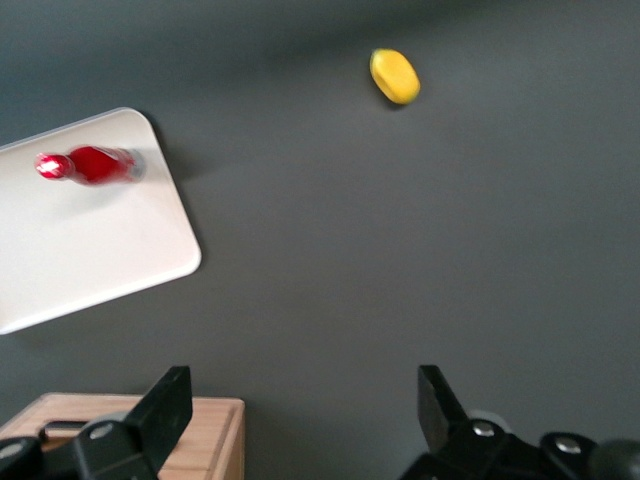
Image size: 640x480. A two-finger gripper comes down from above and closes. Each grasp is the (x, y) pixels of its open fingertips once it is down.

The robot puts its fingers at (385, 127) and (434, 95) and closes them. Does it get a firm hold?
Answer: No

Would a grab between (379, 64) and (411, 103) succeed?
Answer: No

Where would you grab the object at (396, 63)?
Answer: [[369, 97], [418, 67]]

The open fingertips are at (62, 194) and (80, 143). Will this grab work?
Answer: Yes

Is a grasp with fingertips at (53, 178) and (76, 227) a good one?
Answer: No

